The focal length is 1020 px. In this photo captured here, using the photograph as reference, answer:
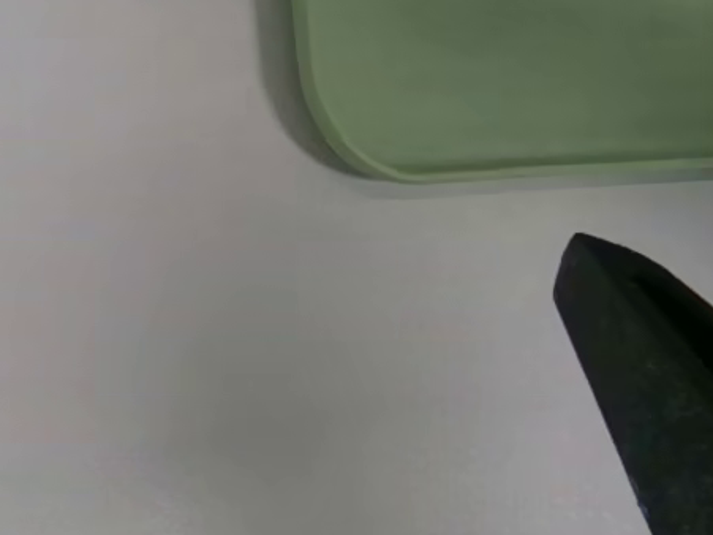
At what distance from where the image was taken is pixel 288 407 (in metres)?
0.30

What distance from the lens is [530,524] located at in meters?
0.34

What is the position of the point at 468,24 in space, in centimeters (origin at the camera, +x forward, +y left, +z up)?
(34.0, -3.3, 7.5)

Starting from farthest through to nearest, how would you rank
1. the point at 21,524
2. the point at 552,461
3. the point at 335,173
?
the point at 552,461 → the point at 335,173 → the point at 21,524

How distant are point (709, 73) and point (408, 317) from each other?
5.74 inches

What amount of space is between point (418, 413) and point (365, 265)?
0.05 metres

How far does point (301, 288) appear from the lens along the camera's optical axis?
30.6 centimetres

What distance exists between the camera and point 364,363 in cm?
31.6

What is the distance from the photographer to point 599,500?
360mm

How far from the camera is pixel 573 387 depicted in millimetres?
357

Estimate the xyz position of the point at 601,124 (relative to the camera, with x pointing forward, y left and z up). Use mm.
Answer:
(366, -76, 46)

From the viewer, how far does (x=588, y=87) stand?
364mm

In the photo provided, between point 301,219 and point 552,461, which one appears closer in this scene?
point 301,219

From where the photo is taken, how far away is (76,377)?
26.7cm

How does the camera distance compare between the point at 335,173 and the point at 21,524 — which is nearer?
the point at 21,524

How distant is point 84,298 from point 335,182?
86 millimetres

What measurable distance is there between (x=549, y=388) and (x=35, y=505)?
17.2cm

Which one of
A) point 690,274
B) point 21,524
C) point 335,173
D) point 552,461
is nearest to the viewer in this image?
point 21,524

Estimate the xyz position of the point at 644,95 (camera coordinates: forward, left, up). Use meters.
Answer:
(0.376, -0.091, 0.057)

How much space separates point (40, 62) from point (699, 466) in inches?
8.32

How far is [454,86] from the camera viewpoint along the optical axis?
0.34m

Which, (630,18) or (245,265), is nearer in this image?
(245,265)

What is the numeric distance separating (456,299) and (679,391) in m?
0.23
